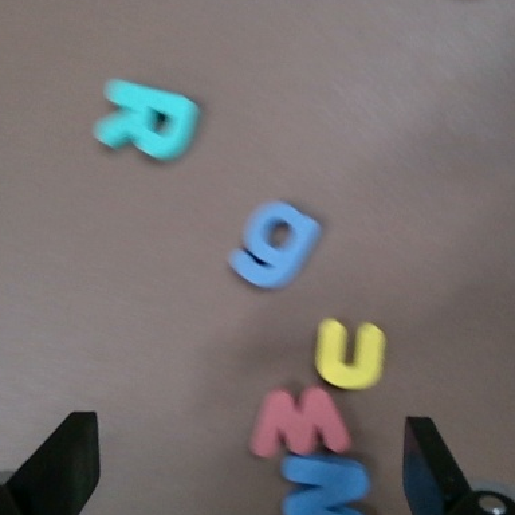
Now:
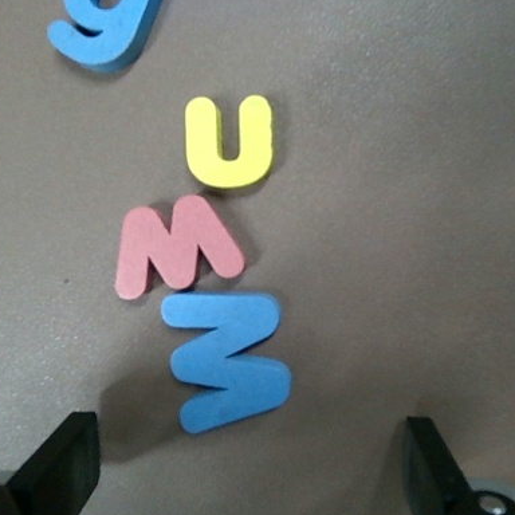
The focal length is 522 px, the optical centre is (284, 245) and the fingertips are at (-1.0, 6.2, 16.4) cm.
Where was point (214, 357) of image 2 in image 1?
[316, 507]
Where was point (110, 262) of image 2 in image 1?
[248, 424]
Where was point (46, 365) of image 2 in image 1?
[184, 490]
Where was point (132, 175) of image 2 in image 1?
[272, 362]
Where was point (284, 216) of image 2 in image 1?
[381, 411]
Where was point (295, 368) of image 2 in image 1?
out of view
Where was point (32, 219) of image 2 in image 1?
[193, 382]
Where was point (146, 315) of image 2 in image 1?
[269, 468]
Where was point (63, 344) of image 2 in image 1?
[201, 477]
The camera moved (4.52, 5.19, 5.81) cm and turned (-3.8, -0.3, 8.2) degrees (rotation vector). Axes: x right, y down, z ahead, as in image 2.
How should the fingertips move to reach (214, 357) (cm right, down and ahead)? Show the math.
In image 1: (316, 507)
Lens distortion: small
Corrected for the turn = (316, 507) rotated by (3.8, 0.3, -8.2) degrees = (351, 458)
Disparity in x = 351 - 214 = 137 px
Pixels from centre = 351 - 284 = 67 px
Depth = (focal length * move right - pixels from centre * move ahead) / disparity = (522 * 4.52 - 67 * 5.81) / 137 = (2359.44 - 389.27) / 137 = 1970.17 / 137 = 14.4 cm
Right of the camera = (x - centre x) * depth / focal length = (214 - 284) * 14.4 / 522 = -1.9 cm
Down from the camera = (y - centre y) * depth / focal length = (357 - 245) * 14.4 / 522 = 3.1 cm
From the fingertips = (right, down, depth) - fingertips = (-1.9, 3.1, 14.4) - (-1.0, 6.2, 16.4) = (-0.9, -3.1, -2.0) cm
Between the fingers? no
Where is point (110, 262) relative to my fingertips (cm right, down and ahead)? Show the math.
In image 1: (248, 424)
Lens distortion: small
Corrected for the turn = (248, 424) rotated by (3.8, 0.3, -8.2) degrees = (274, 389)
Disparity in x = 274 - 110 = 164 px
Pixels from centre = 274 - 284 = -10 px
Depth = (focal length * move right - pixels from centre * move ahead) / disparity = (522 * 4.52 - (-10) * 5.81) / 164 = (2359.44 - (-58.1)) / 164 = 2417.54 / 164 = 14.7 cm
Right of the camera = (x - centre x) * depth / focal length = (110 - 284) * 14.7 / 522 = -4.9 cm
Down from the camera = (y - centre y) * depth / focal length = (262 - 245) * 14.7 / 522 = 0.5 cm
From the fingertips = (right, down, depth) - fingertips = (-4.9, 0.5, 14.7) - (-1.0, 6.2, 16.4) = (-3.9, -5.7, -1.7) cm
Between the fingers? no
